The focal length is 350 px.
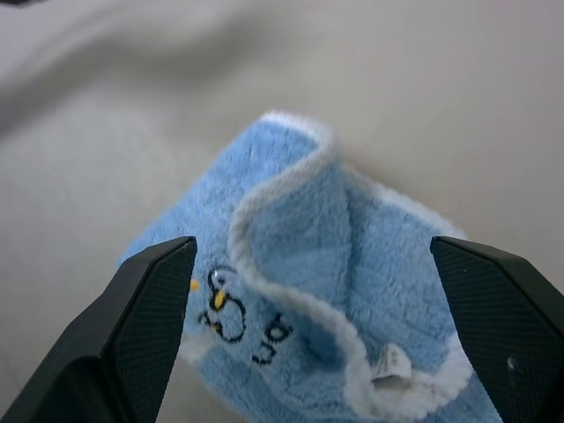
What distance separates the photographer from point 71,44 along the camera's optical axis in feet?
0.928

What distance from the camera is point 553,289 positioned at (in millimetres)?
68

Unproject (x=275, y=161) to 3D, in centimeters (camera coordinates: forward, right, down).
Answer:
(15.5, -0.1, -2.2)

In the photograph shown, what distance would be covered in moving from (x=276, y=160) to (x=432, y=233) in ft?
0.237

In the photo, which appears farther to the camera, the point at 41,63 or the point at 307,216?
the point at 41,63

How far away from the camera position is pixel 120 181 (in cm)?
21.6

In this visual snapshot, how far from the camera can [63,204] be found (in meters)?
0.212

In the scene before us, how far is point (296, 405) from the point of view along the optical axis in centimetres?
11.8

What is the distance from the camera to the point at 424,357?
0.122 m

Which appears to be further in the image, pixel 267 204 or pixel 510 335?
pixel 267 204

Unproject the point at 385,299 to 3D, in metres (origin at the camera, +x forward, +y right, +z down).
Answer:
(0.136, 0.042, 0.035)

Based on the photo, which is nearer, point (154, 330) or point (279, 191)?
point (154, 330)

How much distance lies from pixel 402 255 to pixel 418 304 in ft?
0.065

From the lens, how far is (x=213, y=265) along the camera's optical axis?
13.8 cm

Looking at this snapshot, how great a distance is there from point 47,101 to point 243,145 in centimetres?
18.8

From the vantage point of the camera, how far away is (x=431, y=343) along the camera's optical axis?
4.83 inches

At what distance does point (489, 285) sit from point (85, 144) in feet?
0.799

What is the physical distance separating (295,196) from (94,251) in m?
0.129

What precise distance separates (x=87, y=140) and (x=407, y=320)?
8.84 inches

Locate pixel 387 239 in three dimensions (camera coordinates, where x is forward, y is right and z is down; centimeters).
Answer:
(14.3, 4.5, 1.2)

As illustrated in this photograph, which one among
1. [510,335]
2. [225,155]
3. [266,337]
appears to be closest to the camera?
[510,335]

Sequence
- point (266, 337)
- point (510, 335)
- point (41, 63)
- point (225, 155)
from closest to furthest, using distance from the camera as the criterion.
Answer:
point (510, 335), point (266, 337), point (225, 155), point (41, 63)

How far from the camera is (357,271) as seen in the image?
145mm
